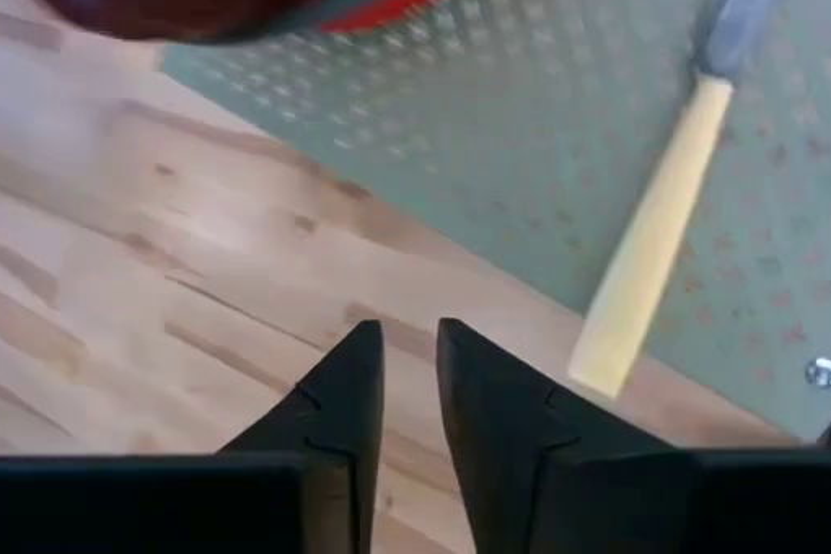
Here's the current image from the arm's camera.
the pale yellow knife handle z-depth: 18.5 centimeters
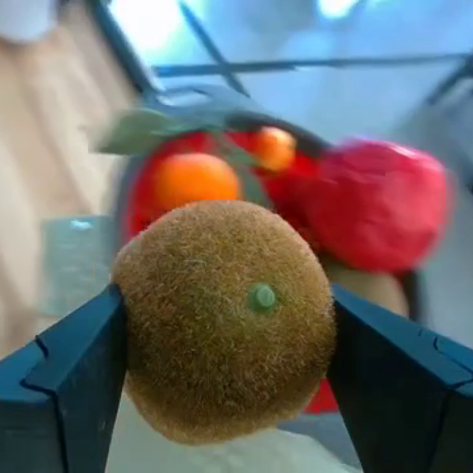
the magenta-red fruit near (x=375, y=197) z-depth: 21.7 centimeters
